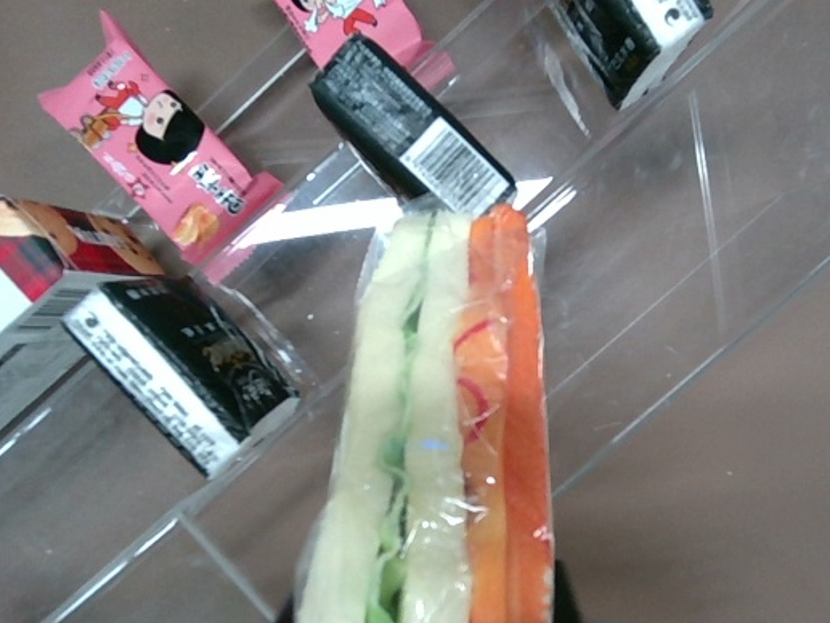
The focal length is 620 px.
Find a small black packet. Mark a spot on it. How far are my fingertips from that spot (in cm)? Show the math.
Where the fingertips would meet: pixel (441, 586), depth ≈ 15.5 cm
Small black packet: pixel (411, 140), depth ≈ 20.3 cm
Forward = object depth − fingertip depth = 20.3 − 15.5 = 4.8 cm
Right of the fingertips ≈ -1.3 cm
Down from the fingertips ≈ -13.0 cm
Straight-line distance = √(forward² + right² + down²) = √(4.8² + (-1.3)² + (-13.0)²) = 13.9 cm
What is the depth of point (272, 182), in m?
0.288
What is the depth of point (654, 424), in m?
0.348
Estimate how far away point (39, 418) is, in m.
0.353
